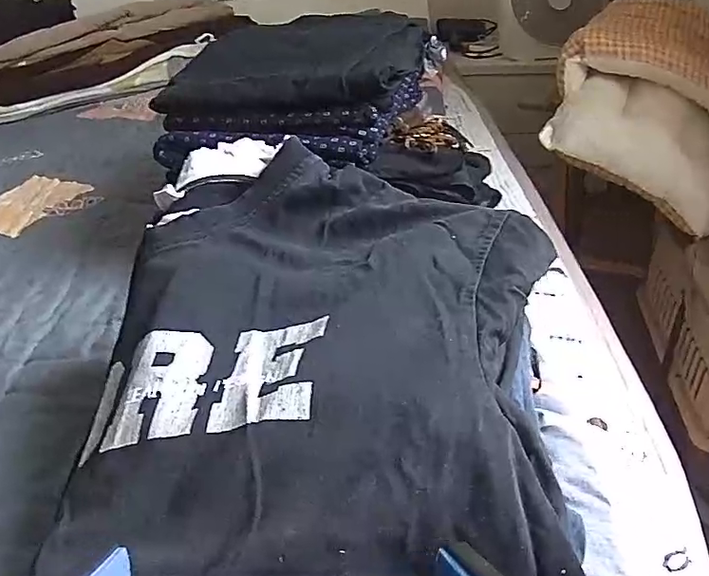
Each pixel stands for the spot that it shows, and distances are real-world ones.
What is the Euclidean distance between pixel 110,513 and pixel 588,307? Round it. Say it as you would aloud. -> twenty-three inches
How long would a straight line from pixel 52,183 to pixel 10,509 be? Round it. Say it as you would aloud. -> thirty-four inches
What's the range from the camera to pixel 110,513? Round it. Say it as you would aloud. -> fourteen inches
Compute the depth of pixel 588,307 in camera coordinates. Round it. Say it as you would aloud. -> thirty inches
closer to camera: pixel 10,509 or pixel 148,37? -> pixel 10,509
Quick one: depth of pixel 52,183? Round it. Say it as you would aloud. -> fifty inches
What's the camera depth reading for pixel 123,478? Round it. Say it as you would aloud. -> fifteen inches
